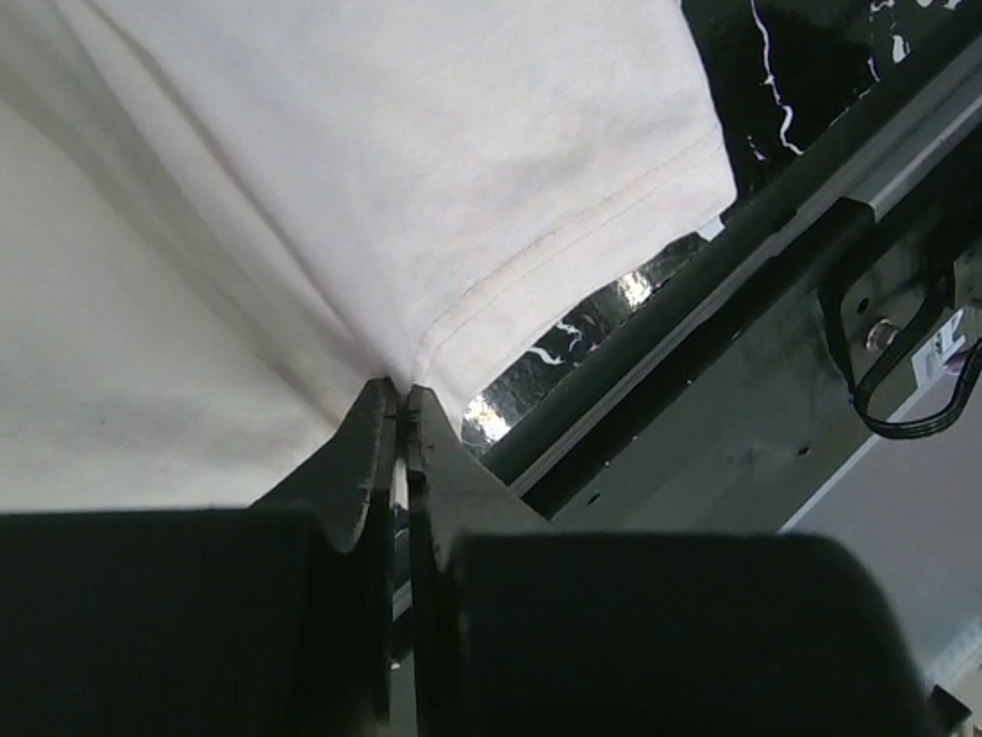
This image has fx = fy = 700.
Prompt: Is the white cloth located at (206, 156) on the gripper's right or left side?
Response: Left.

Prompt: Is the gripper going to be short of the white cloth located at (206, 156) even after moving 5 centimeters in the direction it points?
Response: No.

